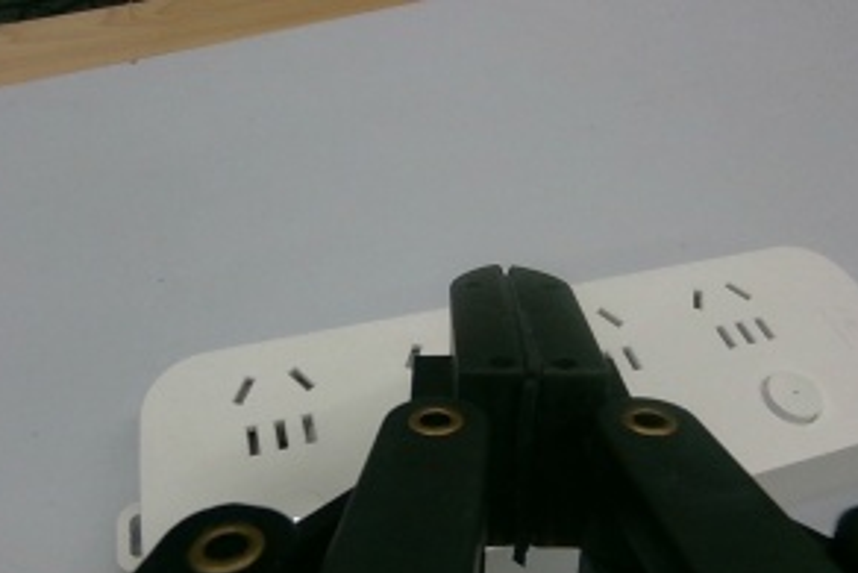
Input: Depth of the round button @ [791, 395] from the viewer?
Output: 16.6 centimetres
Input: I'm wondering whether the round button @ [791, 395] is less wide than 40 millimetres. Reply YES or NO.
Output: YES
